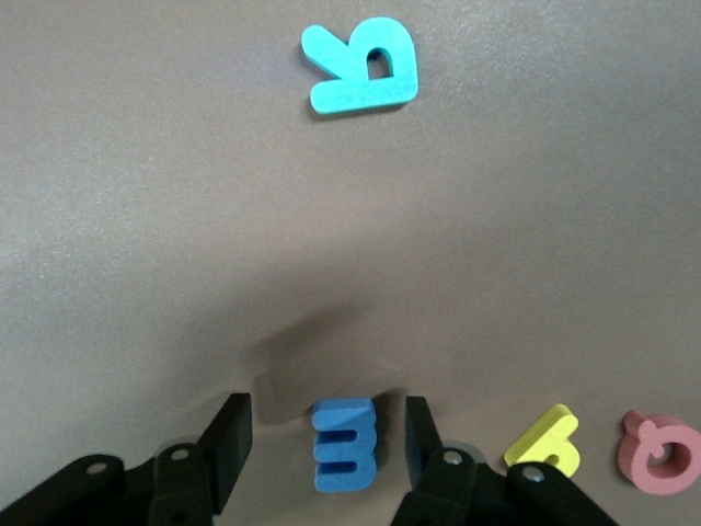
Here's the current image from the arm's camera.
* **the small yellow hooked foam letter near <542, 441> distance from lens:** 16.6 centimeters.
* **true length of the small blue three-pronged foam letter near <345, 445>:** 3.8 centimeters.
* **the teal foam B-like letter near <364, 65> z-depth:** 13.1 centimeters.
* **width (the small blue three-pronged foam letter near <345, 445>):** 2.4 centimeters.
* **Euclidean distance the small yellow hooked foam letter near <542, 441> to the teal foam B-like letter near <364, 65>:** 15.3 centimeters.
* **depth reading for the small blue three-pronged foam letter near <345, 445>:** 16.1 centimeters.
